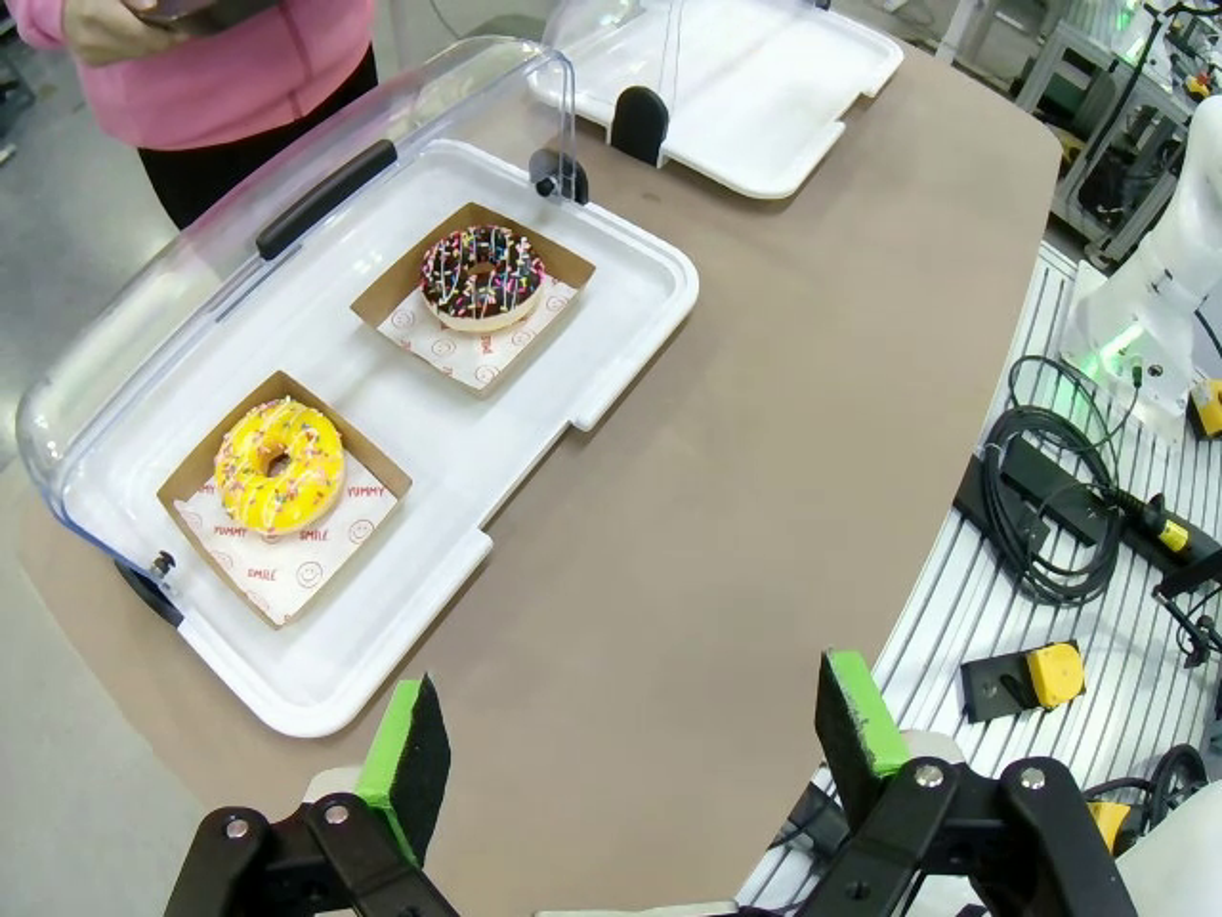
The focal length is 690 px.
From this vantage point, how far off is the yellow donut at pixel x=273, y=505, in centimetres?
41 centimetres.

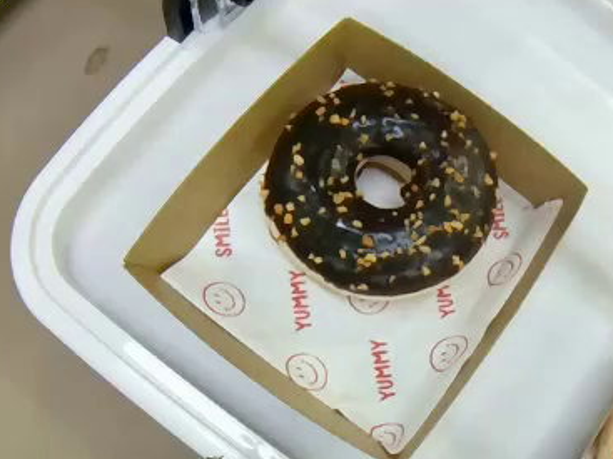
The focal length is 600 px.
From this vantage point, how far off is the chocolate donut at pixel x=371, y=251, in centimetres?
22 centimetres.

